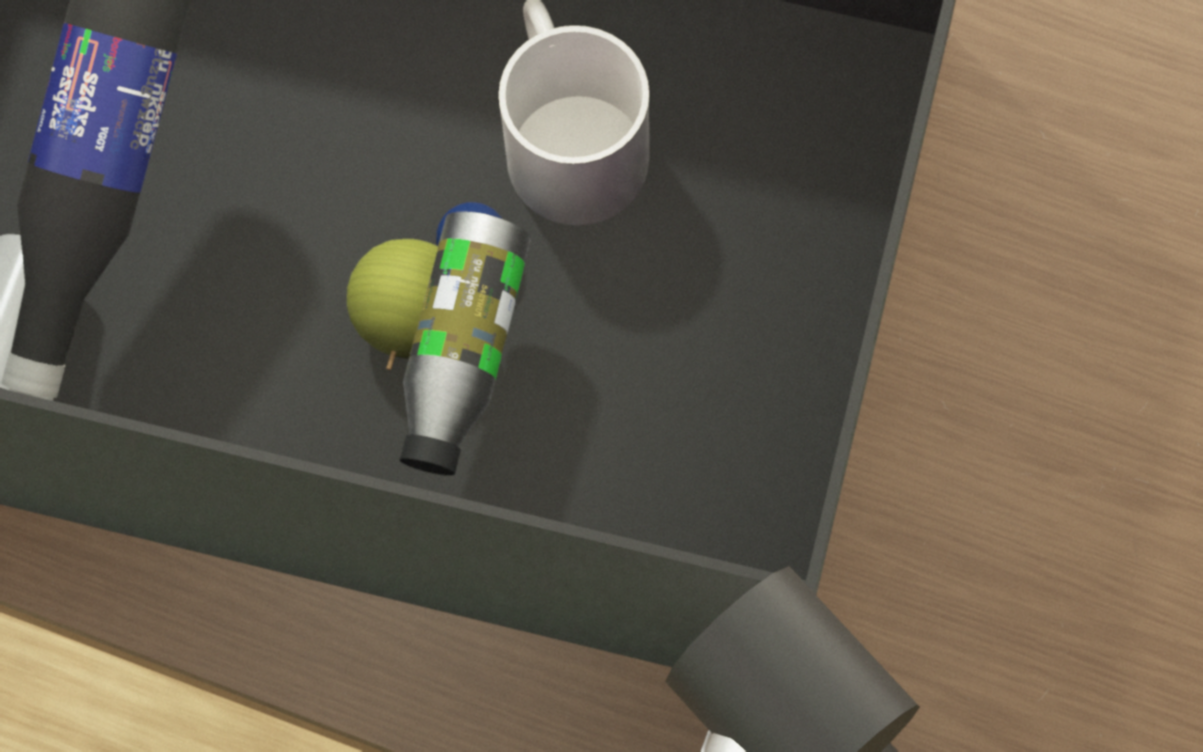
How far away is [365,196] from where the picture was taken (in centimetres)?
164.1

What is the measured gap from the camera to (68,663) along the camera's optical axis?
2.508 meters

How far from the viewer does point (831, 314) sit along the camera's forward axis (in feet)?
5.293

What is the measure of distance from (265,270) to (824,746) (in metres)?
0.602

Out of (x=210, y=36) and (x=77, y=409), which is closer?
(x=77, y=409)

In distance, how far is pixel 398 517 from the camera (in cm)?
139.9

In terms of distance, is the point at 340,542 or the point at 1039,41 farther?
the point at 1039,41

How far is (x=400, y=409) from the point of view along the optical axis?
1.600 meters

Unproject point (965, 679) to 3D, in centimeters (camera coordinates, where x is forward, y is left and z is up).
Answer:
(154.9, -19.4, -16.1)

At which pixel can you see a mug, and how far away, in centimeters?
(574,117), 165.0 centimeters

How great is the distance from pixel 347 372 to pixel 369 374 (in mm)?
13

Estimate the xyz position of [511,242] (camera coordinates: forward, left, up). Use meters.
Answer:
(1.528, 0.047, 0.070)

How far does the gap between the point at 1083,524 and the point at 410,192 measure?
417 mm

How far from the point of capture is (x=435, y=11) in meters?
1.677

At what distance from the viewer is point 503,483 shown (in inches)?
62.40

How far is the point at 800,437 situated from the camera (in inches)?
62.62

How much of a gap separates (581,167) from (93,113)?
259 millimetres
